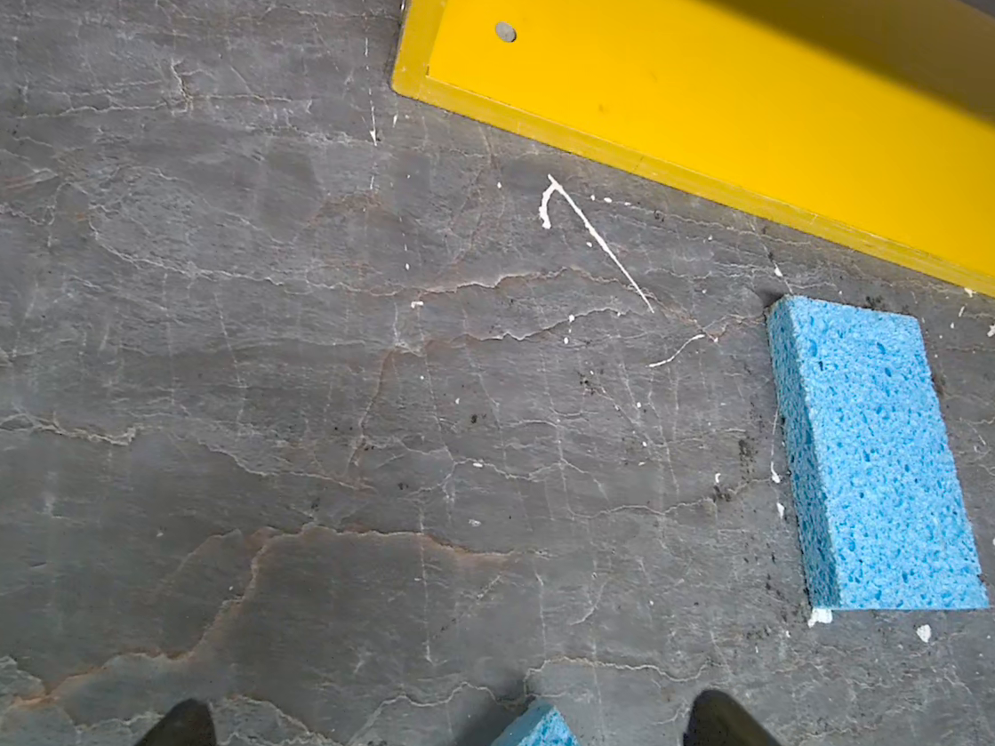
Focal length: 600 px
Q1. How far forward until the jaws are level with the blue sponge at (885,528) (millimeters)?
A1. 126

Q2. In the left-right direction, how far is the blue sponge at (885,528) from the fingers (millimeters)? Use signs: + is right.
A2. 173

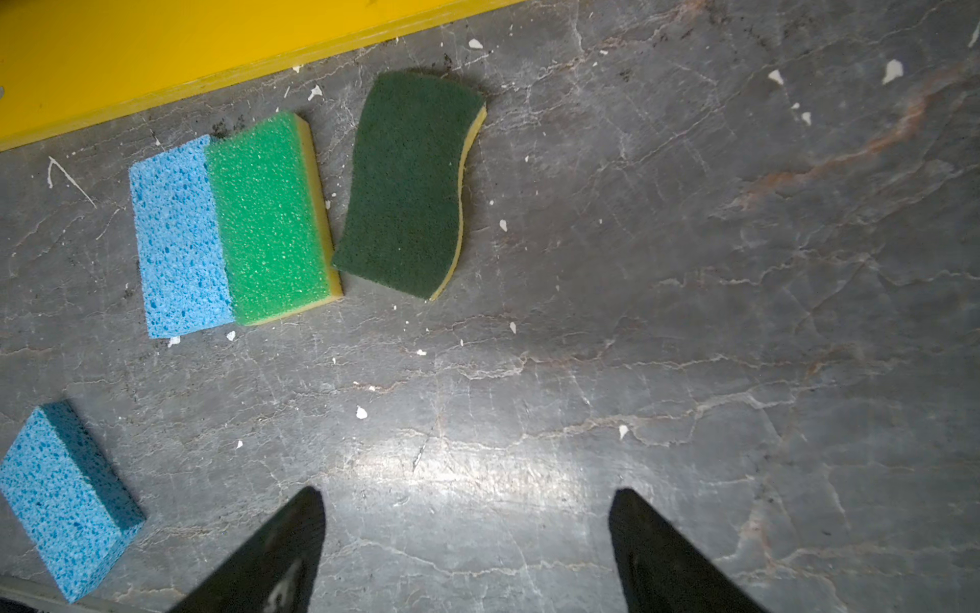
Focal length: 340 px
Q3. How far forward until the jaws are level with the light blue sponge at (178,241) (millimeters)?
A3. 174

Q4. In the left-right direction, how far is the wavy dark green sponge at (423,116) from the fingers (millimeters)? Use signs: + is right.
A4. -22

